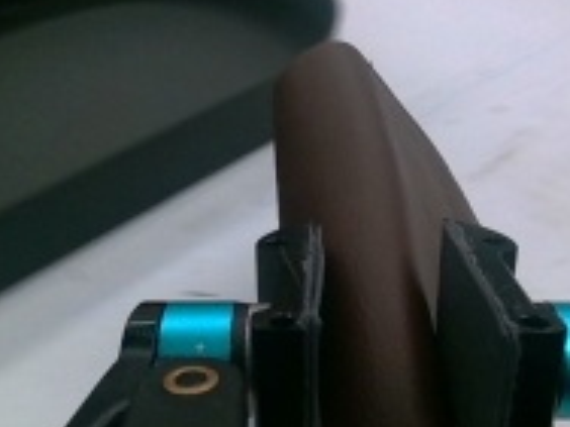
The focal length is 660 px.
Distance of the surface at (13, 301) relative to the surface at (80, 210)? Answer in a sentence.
The 3D distance between the surface at (80, 210) and the surface at (13, 301) comes to 3.2 centimetres.

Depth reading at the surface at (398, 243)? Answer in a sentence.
The camera sees the surface at (398, 243) at a depth of 12.4 centimetres.

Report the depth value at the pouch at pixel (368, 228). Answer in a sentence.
The camera sees the pouch at pixel (368, 228) at a depth of 12.8 centimetres.

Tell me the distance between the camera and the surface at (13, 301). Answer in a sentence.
Seen from the camera, the surface at (13, 301) lies at a depth of 19.1 centimetres.

